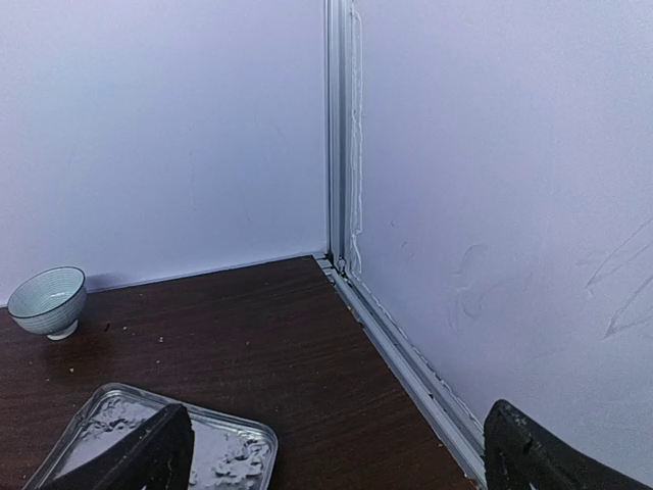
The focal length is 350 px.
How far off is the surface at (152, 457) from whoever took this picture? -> 6.9cm.
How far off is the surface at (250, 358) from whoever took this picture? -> 32.7cm.
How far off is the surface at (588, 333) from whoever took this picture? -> 17.2cm.
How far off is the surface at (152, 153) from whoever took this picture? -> 41.2cm.
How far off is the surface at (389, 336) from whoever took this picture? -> 39.8cm.
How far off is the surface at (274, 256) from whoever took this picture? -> 53.8cm.
